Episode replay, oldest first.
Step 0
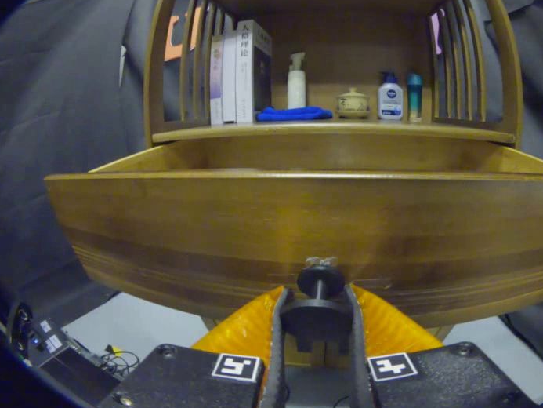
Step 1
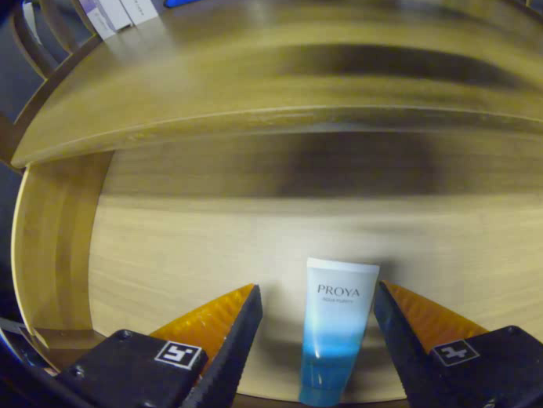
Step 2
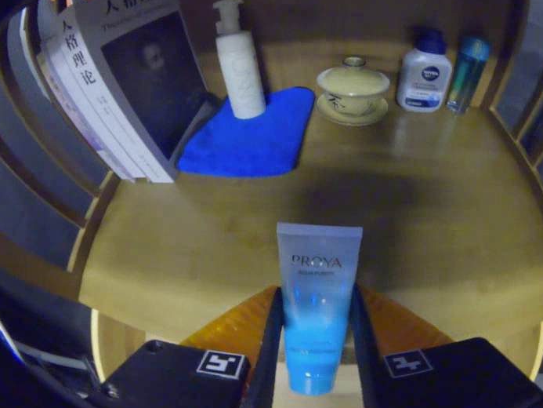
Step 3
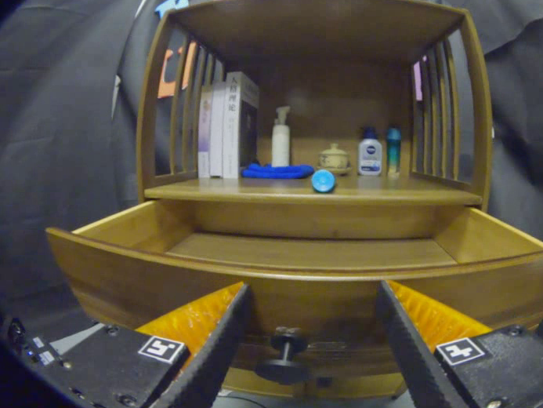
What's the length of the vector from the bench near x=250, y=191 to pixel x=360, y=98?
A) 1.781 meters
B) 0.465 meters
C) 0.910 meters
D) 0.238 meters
B) 0.465 meters
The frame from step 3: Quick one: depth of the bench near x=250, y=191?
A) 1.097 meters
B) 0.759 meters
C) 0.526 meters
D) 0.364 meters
D) 0.364 meters
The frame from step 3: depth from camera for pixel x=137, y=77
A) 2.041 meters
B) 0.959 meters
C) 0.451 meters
B) 0.959 meters
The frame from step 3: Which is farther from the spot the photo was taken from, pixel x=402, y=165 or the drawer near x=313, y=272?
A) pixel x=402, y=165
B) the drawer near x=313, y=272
A) pixel x=402, y=165
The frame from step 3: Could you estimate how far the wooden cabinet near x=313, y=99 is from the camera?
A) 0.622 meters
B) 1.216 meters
A) 0.622 meters
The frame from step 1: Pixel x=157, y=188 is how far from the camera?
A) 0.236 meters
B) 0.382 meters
A) 0.236 meters
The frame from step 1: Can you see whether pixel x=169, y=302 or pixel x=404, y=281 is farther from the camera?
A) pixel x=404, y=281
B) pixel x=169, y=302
B) pixel x=169, y=302
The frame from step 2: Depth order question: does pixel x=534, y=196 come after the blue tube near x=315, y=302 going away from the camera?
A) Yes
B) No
A) Yes
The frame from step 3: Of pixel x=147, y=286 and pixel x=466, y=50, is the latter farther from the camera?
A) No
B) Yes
B) Yes
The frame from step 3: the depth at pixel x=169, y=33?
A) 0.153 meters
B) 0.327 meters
B) 0.327 meters
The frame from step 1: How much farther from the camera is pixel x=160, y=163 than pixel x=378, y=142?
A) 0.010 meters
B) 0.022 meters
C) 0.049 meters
C) 0.049 meters
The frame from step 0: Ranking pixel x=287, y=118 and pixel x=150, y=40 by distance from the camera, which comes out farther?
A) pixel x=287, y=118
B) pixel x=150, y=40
A) pixel x=287, y=118
